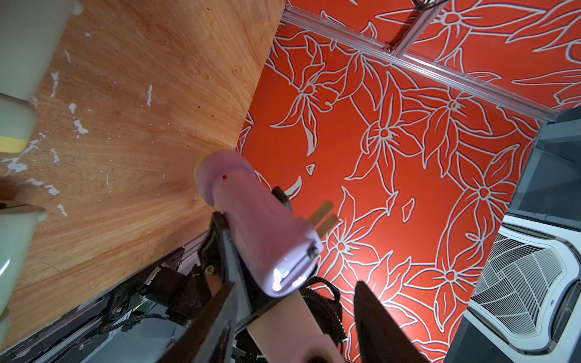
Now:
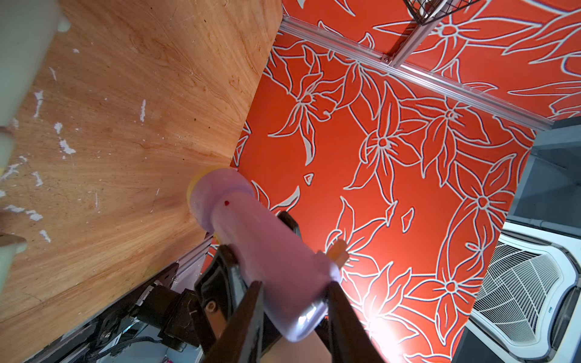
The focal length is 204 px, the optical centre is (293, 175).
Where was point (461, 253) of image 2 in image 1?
[461, 243]
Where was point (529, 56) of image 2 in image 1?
[532, 43]
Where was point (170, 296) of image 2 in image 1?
[176, 277]
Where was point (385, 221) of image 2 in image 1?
[386, 211]
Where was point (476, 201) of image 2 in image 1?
[477, 191]
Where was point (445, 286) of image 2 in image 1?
[444, 275]
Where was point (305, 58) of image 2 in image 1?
[307, 48]
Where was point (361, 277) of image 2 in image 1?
[361, 265]
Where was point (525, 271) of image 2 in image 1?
[527, 265]
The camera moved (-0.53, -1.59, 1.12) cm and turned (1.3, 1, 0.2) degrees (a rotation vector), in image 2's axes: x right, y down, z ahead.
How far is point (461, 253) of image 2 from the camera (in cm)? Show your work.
Same point in image 1: (461, 243)
Lens distortion: small
Corrected for the turn = (461, 243) rotated by (-1.3, -1, -0.2) degrees = (457, 247)
Disparity in y = 247 - 253 = -6 px, too small to triangulate
Estimated depth ~ 68.2 cm
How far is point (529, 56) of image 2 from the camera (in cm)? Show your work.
Same point in image 1: (532, 43)
Lens distortion: small, but non-square pixels can throw off triangulation
Estimated depth ~ 49.1 cm
